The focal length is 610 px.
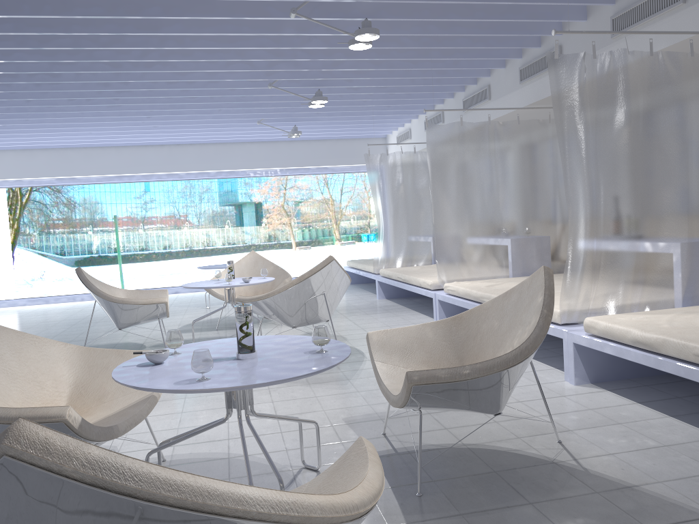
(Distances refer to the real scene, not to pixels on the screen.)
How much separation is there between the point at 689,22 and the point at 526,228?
2.37m

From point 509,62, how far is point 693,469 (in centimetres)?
467

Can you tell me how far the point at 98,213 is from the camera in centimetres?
1134

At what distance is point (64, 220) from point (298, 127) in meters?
5.12

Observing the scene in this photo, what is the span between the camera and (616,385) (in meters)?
3.36

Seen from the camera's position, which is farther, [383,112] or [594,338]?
[383,112]

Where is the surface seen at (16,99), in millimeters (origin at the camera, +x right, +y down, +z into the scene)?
(-3404, -1655, 6179)

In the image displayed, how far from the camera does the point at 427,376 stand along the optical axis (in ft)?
6.68

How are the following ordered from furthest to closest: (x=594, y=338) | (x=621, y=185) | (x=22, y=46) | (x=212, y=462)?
(x=22, y=46), (x=621, y=185), (x=594, y=338), (x=212, y=462)

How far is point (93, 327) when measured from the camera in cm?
678

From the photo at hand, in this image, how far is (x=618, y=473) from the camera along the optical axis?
2239mm

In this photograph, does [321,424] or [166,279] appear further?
[166,279]

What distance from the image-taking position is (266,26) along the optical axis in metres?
4.57

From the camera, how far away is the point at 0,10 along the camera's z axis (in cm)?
389

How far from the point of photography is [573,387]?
11.0 feet

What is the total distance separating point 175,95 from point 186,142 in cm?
350

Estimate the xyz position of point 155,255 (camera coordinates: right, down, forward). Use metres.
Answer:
(-3.71, -0.12, 11.59)

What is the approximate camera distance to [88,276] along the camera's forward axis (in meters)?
5.26

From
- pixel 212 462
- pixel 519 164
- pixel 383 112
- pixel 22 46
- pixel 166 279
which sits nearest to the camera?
pixel 212 462

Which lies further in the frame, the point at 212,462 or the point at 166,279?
the point at 166,279

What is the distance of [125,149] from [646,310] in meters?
8.42

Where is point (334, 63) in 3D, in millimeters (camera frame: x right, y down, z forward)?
(-146, -1888, 5743)

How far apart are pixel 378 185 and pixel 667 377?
15.7 ft
